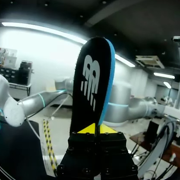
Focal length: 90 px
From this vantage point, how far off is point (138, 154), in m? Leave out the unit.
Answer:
1.388
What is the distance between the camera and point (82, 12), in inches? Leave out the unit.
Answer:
84.3
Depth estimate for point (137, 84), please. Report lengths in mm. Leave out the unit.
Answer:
4467
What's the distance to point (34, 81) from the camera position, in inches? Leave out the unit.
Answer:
100.8
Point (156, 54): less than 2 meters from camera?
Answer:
no
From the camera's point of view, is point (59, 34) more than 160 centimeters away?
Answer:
yes
